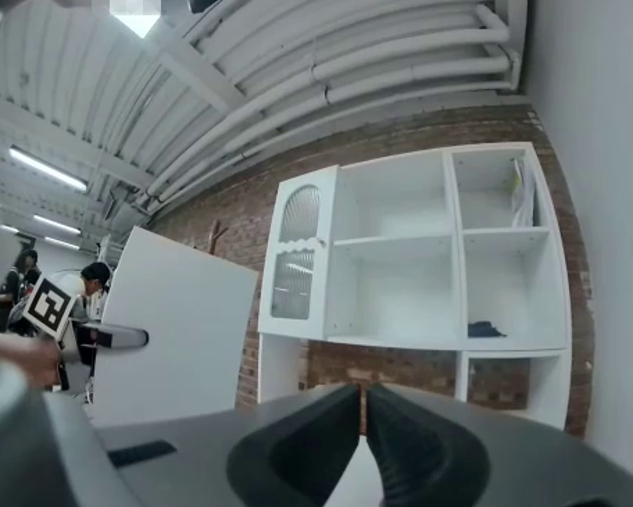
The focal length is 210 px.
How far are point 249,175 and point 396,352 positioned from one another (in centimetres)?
176.3

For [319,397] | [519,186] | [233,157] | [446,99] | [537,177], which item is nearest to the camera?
[319,397]

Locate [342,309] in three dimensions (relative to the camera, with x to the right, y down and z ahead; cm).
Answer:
(8.9, 19.8, 72.7)

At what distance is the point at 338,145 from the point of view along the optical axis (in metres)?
1.331

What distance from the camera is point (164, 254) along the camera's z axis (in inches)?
12.94

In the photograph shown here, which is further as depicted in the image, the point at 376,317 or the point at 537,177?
the point at 376,317

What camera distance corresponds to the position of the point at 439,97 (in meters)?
0.992

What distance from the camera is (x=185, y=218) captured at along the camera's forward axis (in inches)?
93.14

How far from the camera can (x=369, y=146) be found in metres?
1.181

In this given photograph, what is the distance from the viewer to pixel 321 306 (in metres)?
0.644

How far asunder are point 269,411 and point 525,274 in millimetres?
848

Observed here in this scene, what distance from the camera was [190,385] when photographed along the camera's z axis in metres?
0.291

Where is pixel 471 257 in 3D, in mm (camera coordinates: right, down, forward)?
(556, 2, 633)

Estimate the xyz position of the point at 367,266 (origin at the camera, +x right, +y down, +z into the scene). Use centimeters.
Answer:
(21.2, 5.1, 86.4)

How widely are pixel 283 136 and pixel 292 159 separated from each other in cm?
17.1

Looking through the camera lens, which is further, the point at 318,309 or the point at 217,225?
the point at 217,225

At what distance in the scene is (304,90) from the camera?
1.315 metres

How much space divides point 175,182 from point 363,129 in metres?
1.985

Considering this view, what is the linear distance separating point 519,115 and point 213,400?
5.554ft

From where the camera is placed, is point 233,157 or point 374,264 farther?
point 233,157

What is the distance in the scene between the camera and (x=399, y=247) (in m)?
0.657

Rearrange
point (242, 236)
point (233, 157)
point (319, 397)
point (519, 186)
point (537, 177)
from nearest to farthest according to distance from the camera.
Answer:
point (319, 397) → point (537, 177) → point (519, 186) → point (242, 236) → point (233, 157)

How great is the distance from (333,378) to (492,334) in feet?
2.334
